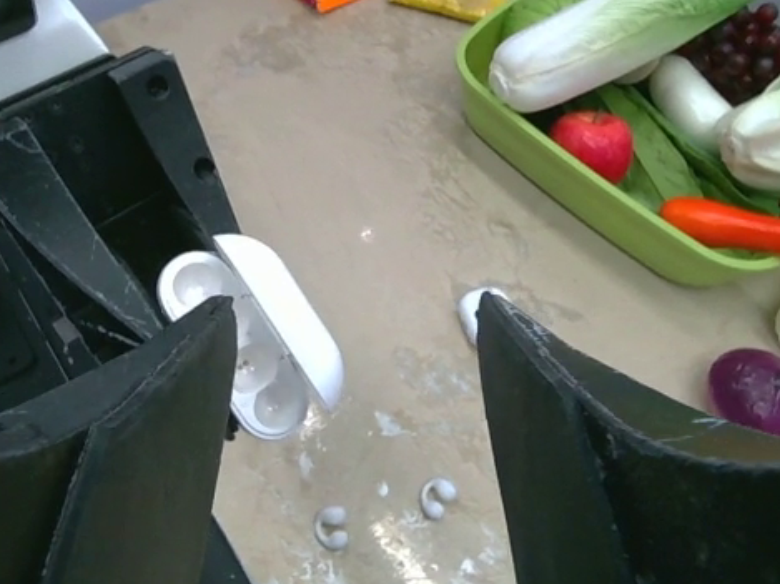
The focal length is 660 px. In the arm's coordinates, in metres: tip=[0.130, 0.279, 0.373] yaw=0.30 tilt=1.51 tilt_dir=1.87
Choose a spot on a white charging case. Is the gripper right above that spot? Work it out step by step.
White charging case: pixel (290, 361)
Spot straight below the gripper: (340, 407)
Error right in the picture ≈ -0.016 m
Error up in the picture ≈ 0.016 m
Picture right, in the arm's axes = (cos(yaw), sin(yaw)) = (cos(0.30), sin(0.30)) = (0.955, 0.296)
Picture up, in the arm's axes = (-sin(yaw), cos(yaw)) = (-0.296, 0.955)
Move = error right * picture right + error up * picture up = -0.016 * (0.955, 0.296) + 0.016 * (-0.296, 0.955) = (-0.020, 0.011) m
New position = tip + move = (0.130, 0.279) + (-0.020, 0.011) = (0.110, 0.290) m
Distance to move = sqrt((-0.020)^2 + 0.011^2) = 0.023 m
Lined up (within 0.02 m)? 0.023 >= 0.02, so no
